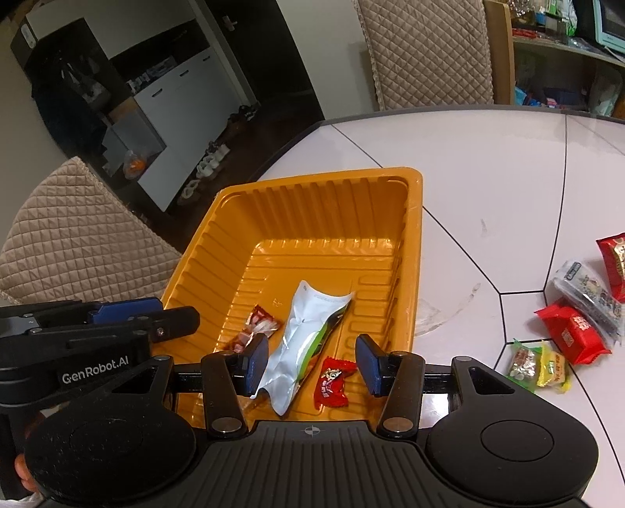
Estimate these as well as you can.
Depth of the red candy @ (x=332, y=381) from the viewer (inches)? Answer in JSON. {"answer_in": 7.9}
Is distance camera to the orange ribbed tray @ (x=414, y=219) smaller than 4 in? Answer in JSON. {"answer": false}
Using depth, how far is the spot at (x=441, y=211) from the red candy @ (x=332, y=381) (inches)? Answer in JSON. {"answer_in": 8.0}
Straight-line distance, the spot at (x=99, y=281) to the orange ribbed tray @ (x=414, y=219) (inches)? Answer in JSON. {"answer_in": 32.1}
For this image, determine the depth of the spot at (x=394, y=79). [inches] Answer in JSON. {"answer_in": 32.4}
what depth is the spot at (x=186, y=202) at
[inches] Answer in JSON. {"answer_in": 76.9}
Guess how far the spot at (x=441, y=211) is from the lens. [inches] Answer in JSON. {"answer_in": 11.1}
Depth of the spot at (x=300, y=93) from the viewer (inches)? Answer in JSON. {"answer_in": 98.5}
